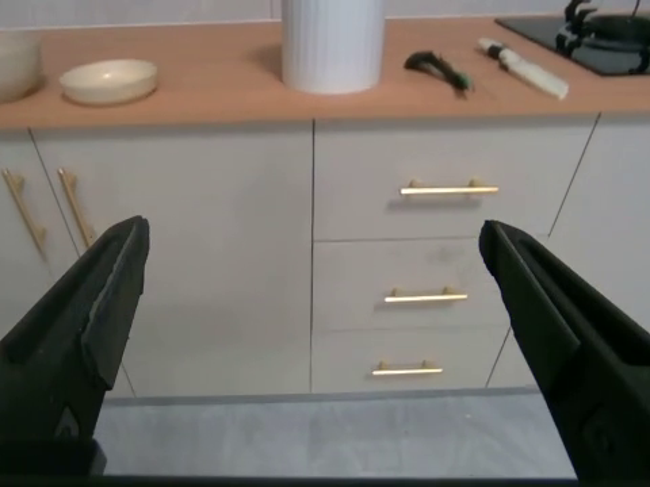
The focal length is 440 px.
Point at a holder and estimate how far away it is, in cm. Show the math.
Position in the image: (331, 43)
Opposite edges: (282, 47), (382, 47)
Apparent size = 382 - 282 = 100 px
Actual size ~ 12.9 cm
Distance = focal length * actual size / apparent size = 440 * 12.9 / 100 = 56.8 cm
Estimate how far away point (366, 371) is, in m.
0.890
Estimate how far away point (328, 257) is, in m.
0.711
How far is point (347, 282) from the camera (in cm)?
74.1
